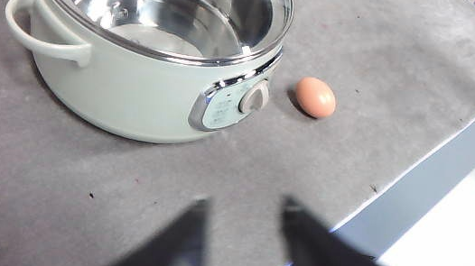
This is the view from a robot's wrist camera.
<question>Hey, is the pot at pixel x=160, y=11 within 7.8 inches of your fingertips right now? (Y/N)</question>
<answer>N</answer>
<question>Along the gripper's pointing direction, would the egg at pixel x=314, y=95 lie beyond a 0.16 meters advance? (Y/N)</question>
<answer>Y</answer>
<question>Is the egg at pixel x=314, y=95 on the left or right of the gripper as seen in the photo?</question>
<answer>I'd say right.</answer>
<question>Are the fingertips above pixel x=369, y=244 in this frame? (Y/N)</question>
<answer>Y.</answer>
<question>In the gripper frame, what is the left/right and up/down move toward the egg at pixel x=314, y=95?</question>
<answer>Move 3.4 inches to the right and 2.8 inches down.</answer>
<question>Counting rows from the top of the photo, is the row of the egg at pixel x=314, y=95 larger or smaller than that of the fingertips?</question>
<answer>The row number is smaller for the egg at pixel x=314, y=95.</answer>
